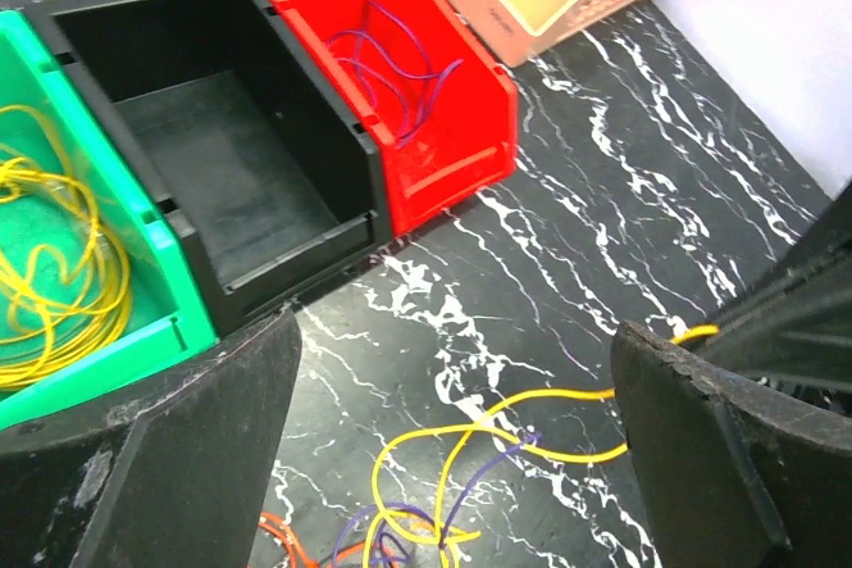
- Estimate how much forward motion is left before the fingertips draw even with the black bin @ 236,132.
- 8.7in ahead.
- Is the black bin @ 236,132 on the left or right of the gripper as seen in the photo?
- Left, I think.
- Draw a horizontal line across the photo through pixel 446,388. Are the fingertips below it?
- No.
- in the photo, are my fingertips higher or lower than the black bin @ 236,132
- In the photo, the fingertips appear lower than the black bin @ 236,132.
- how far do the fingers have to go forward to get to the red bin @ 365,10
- That'd be 13.1in.
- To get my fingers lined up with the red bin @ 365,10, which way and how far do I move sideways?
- 2.7in left or so.
